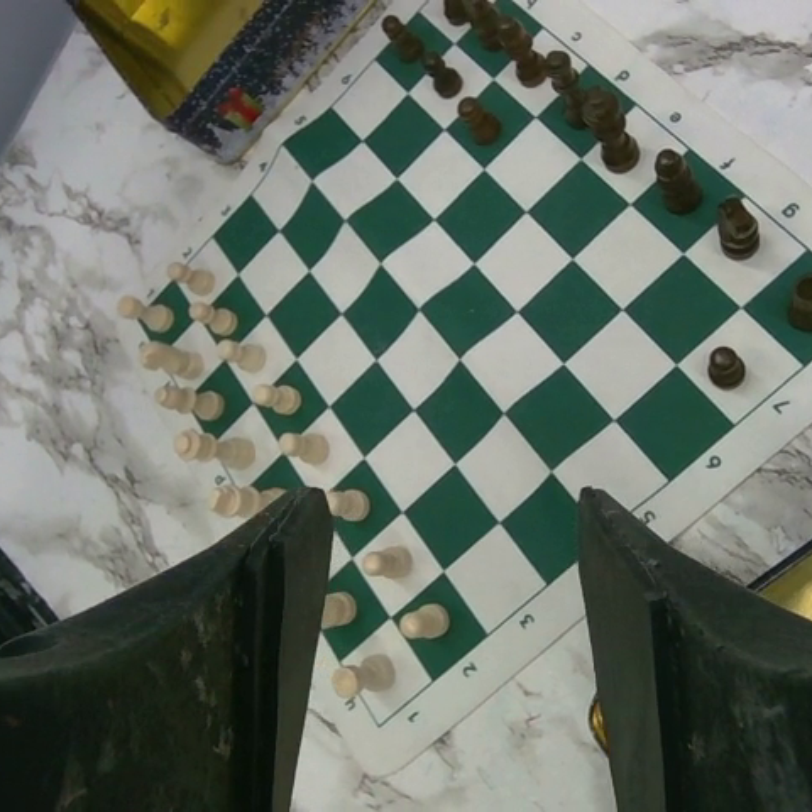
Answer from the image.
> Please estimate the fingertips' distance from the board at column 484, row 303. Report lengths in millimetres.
234 millimetres from the fingertips.
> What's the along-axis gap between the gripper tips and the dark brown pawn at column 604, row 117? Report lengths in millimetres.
216 millimetres.
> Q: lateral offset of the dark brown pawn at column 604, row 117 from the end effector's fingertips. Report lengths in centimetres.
Approximately 6.1 centimetres right.
